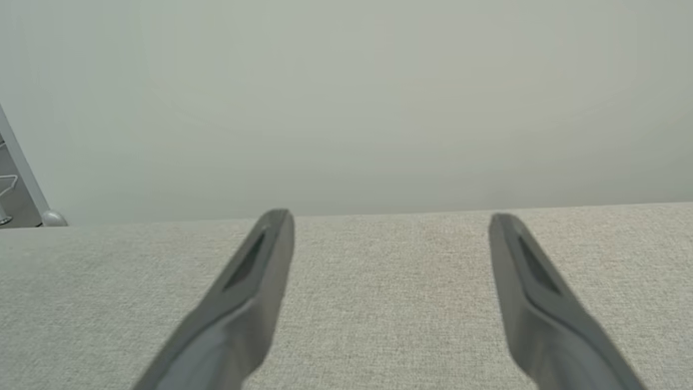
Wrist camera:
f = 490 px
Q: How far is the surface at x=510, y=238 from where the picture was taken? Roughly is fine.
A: The camera is 10 centimetres from the surface at x=510, y=238.
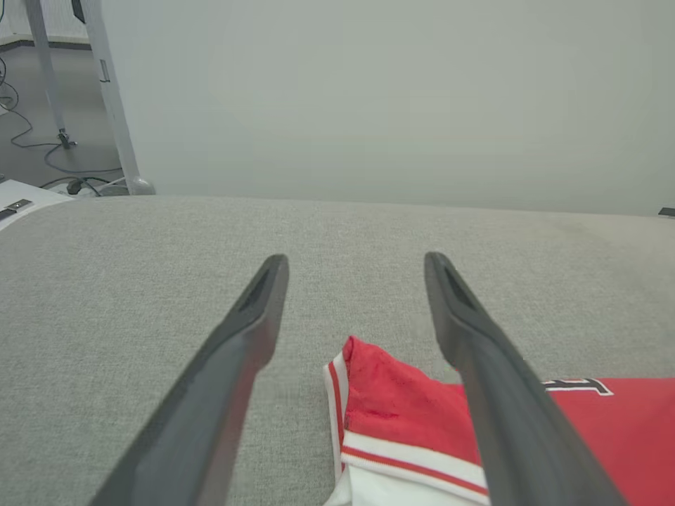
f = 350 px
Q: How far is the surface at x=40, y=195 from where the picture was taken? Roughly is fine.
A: The camera is 65 centimetres from the surface at x=40, y=195.
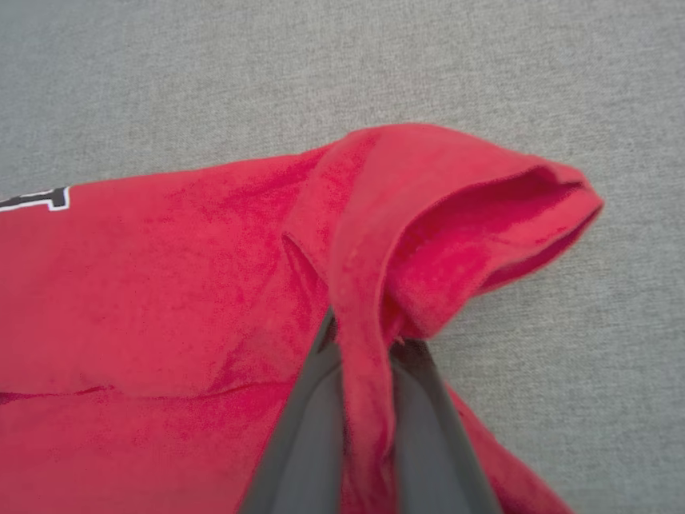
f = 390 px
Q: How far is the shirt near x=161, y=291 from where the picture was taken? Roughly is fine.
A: The camera is 16 centimetres from the shirt near x=161, y=291.
